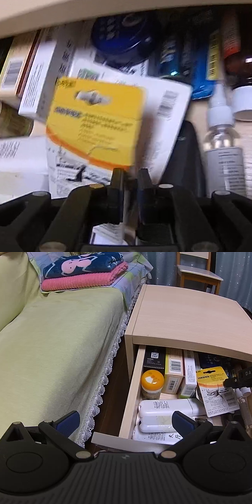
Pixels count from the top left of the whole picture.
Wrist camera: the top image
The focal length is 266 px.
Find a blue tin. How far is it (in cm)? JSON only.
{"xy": [124, 34], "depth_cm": 22.1}
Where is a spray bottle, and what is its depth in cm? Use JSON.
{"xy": [224, 146], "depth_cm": 18.3}
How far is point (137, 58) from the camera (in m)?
0.226
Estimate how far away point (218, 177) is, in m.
0.176
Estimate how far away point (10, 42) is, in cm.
26.8
